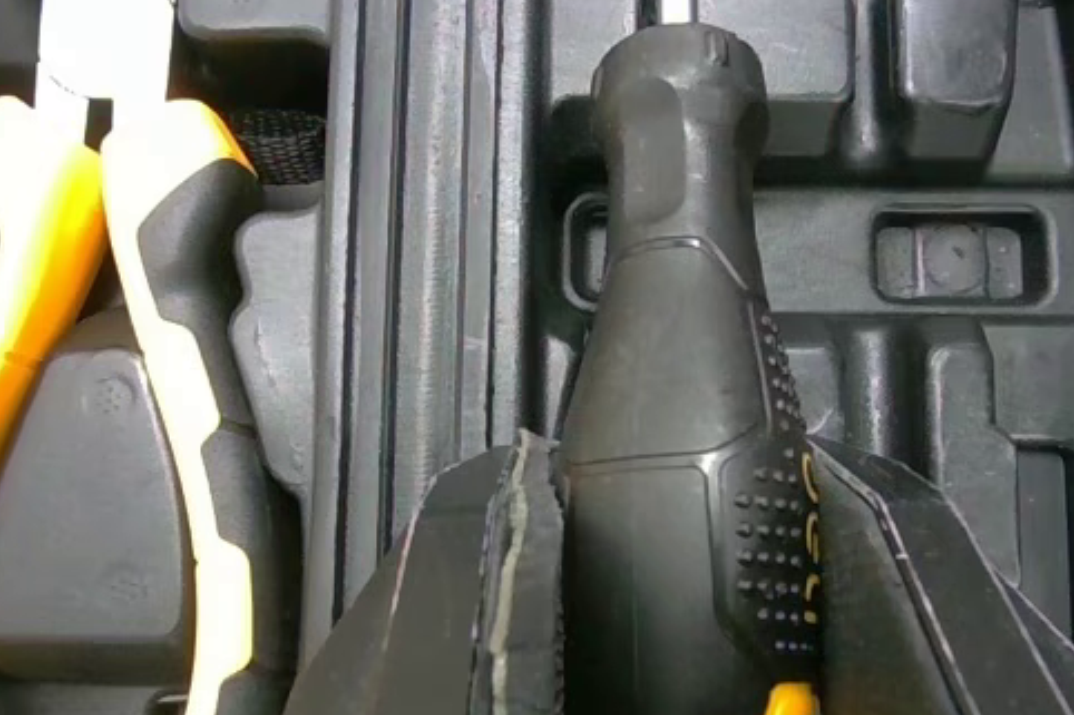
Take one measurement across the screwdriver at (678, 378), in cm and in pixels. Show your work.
Actual span ≈ 2.1 cm
Edge pixels: (579, 380), (792, 377)
Span in pixels = sqrt((792 - 579)^2 + (380 - 377)^2) = 213 px
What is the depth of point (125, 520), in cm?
11.2
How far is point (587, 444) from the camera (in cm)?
8.4
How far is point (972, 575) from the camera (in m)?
0.066
